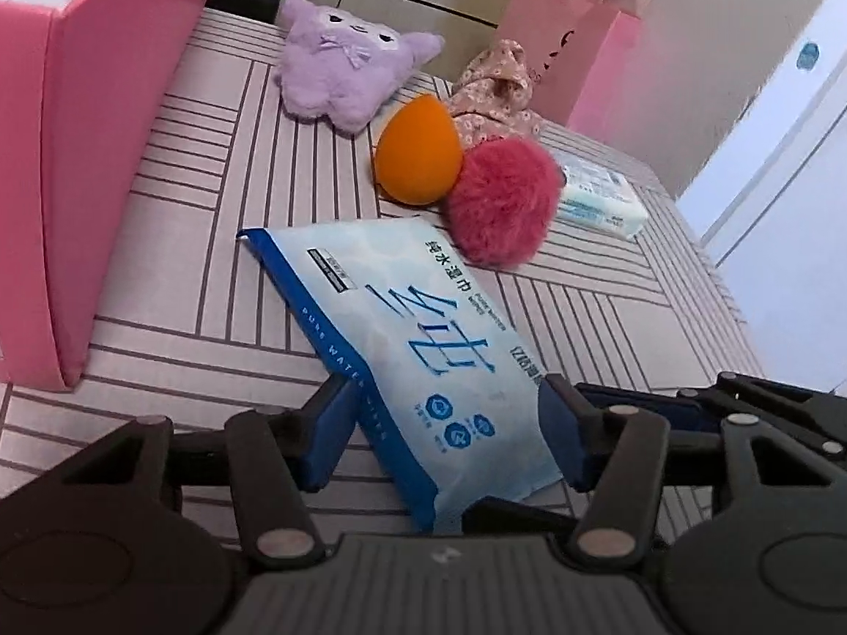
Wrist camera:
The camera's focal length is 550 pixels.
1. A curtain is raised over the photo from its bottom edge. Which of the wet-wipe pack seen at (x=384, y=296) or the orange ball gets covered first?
the wet-wipe pack
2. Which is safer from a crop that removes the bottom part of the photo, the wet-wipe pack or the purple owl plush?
the purple owl plush
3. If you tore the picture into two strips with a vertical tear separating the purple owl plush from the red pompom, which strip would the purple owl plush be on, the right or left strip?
left
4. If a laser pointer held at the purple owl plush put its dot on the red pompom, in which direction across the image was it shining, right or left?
right
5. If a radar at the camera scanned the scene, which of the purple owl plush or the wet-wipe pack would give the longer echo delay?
the purple owl plush
